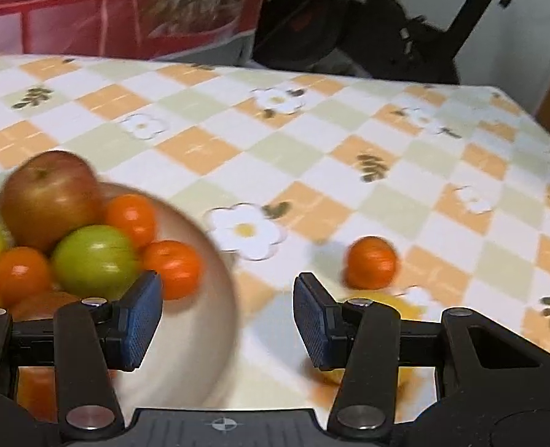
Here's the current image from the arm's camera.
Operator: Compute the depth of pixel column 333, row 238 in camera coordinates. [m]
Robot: 0.344 m
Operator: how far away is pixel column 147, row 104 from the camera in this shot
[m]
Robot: 0.426 m
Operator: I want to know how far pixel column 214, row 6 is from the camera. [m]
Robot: 1.158 m
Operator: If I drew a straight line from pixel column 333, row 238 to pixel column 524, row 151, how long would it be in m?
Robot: 0.343 m
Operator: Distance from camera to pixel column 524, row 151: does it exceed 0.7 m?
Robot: Nope
